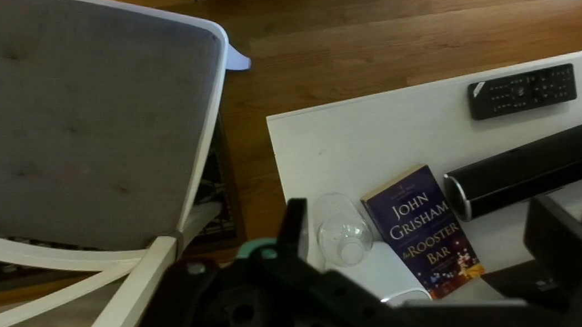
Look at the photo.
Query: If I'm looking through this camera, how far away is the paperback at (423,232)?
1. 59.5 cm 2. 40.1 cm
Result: 1. 59.5 cm
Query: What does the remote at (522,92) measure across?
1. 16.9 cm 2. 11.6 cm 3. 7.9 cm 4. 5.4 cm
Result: 4. 5.4 cm
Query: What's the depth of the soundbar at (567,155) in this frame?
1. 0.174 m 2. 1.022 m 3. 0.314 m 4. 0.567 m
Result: 4. 0.567 m
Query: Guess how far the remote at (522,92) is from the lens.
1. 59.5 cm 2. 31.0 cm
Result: 1. 59.5 cm
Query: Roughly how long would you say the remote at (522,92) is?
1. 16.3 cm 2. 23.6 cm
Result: 1. 16.3 cm
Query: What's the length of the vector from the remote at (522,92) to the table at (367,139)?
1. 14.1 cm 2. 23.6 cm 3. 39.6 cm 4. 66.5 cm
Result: 2. 23.6 cm
